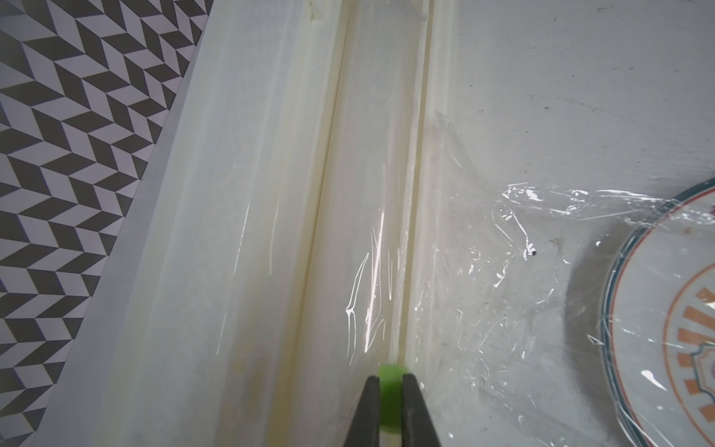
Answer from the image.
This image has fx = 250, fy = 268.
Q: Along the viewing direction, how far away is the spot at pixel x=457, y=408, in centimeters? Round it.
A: 15 cm
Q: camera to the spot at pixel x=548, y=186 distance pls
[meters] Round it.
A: 0.16 m
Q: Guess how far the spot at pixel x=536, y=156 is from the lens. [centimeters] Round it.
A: 17 cm
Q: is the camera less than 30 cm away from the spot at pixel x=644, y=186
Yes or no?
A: yes
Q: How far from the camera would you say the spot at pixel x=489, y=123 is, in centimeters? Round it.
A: 18 cm
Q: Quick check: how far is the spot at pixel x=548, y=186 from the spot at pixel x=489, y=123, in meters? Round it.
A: 0.06 m
